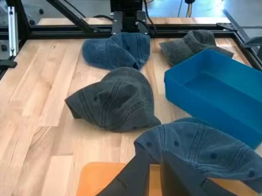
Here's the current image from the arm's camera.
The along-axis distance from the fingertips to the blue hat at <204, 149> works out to 20.9 cm.
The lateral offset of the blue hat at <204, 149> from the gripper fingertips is 9.5 cm to the right.
